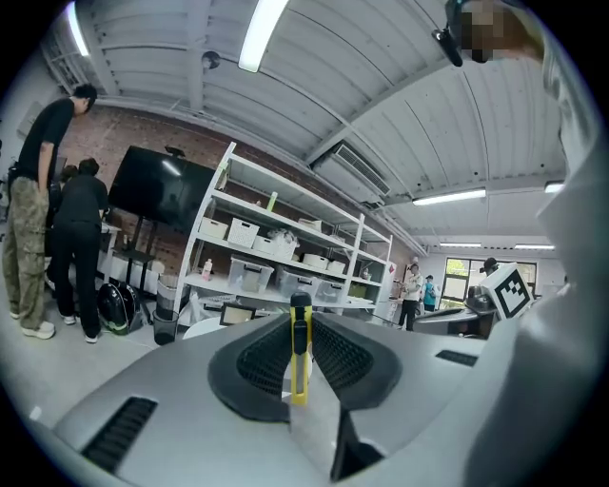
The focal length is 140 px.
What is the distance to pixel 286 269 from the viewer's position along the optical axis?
200.4cm

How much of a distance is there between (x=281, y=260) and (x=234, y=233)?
558 millimetres

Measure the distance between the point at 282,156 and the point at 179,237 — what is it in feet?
6.28

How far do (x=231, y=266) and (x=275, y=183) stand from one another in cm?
106.1

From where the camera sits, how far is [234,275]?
4.078ft

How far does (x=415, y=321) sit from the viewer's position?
18.6cm

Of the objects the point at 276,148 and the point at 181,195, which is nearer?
the point at 181,195

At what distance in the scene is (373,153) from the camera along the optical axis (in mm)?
1896

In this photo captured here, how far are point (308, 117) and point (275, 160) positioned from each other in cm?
83.6

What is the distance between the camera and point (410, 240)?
3844 mm

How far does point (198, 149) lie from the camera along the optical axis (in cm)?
156.9

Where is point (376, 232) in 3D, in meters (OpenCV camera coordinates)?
(1.292, -0.224, 2.304)

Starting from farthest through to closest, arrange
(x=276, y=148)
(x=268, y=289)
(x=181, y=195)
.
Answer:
(x=276, y=148) → (x=268, y=289) → (x=181, y=195)

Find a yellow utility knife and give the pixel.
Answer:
(299, 373)

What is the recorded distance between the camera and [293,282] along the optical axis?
1.50 m

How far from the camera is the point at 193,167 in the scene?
1.19m

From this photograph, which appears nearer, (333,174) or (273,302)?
(273,302)

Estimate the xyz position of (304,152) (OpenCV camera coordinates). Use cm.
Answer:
(6.7, -167.6, 232.2)
